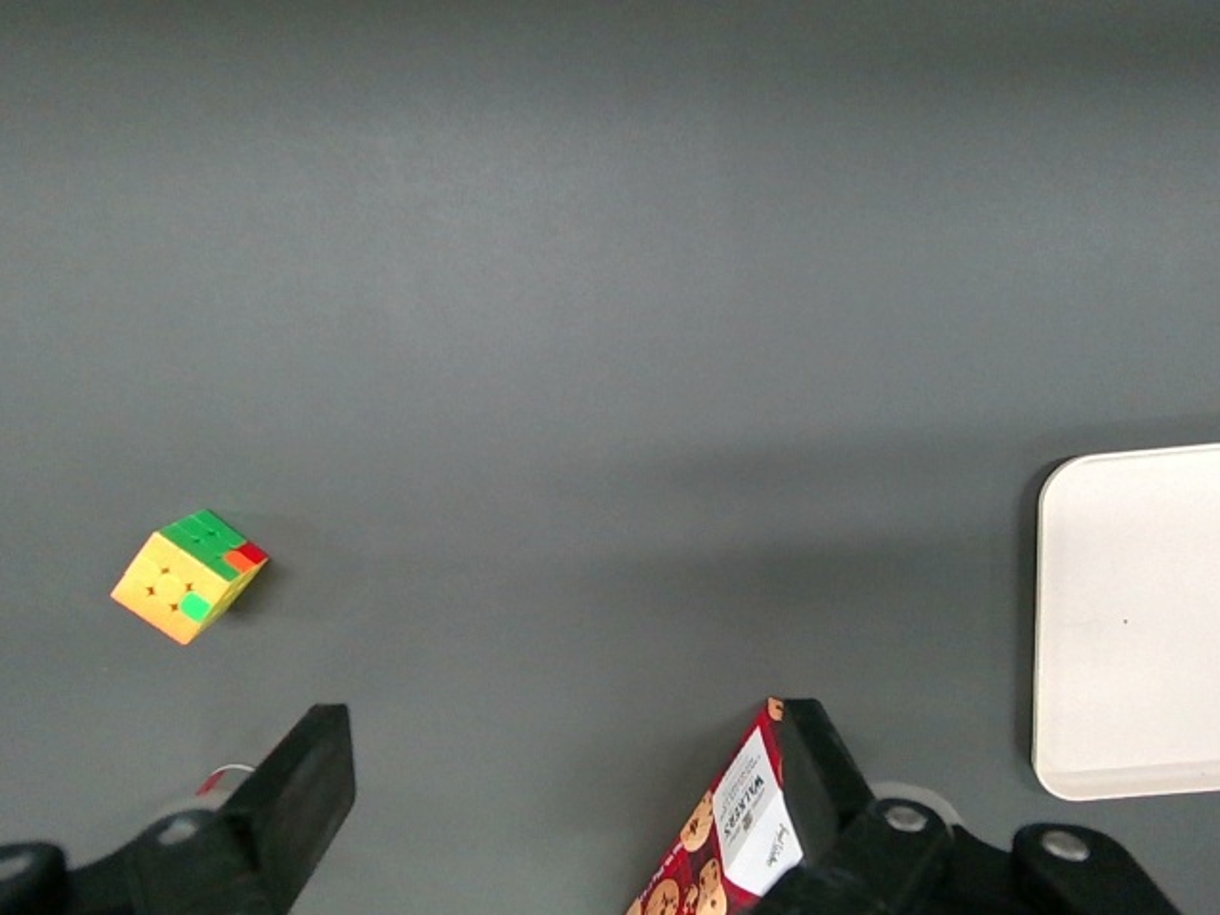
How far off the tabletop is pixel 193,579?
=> It's 68 millimeters up.
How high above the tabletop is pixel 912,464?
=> Its height is 0 millimeters.
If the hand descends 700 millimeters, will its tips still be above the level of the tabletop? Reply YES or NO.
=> NO
